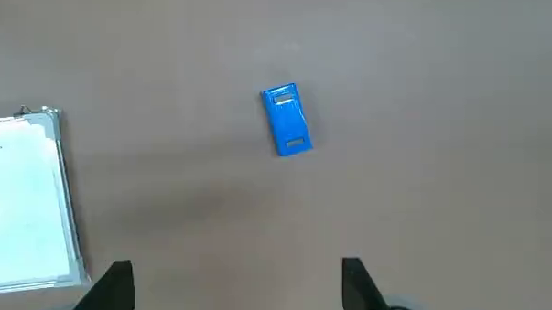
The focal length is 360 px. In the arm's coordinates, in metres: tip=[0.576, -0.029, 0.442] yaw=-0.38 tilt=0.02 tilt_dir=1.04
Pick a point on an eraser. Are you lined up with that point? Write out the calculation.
Eraser: at (286, 120)
Where the gripper would land: (255, 145)
Error right in the image ≈ 0.050 m
Error up in the image ≈ 0.042 m
Image right, in the arm's axes = (cos(yaw), sin(yaw)) = (cos(-0.38), sin(-0.38)) = (0.929, -0.371)
Image up, in the arm's axes = (-sin(yaw), cos(yaw)) = (0.371, 0.929)
Move = error right × image right + error up × image up = 0.050 × (0.929, -0.371) + 0.042 × (0.371, 0.929) = (0.062, 0.020) m
Target = tip + move = (0.576, -0.029) + (0.062, 0.020) = (0.638, -0.009) m
Distance to move = √(0.062² + 0.020²) = 0.065 m
Lined up (within 0.02 m)? 0.065 ≥ 0.02, so no
